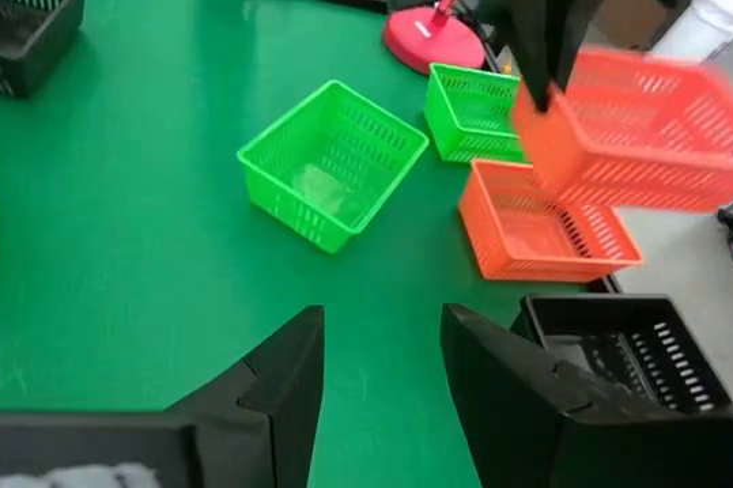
The side-to-side move that centers the gripper on the orange-red basket near (541, 241) is 197 millimeters right.
For the fingers to line up with the green basket near (329, 161), the hand should shift 20 millimeters left.
Ignoring sideways offset, the green basket near (329, 161) is ahead of the fingertips along the gripper's pointing direction by 340 millimeters.
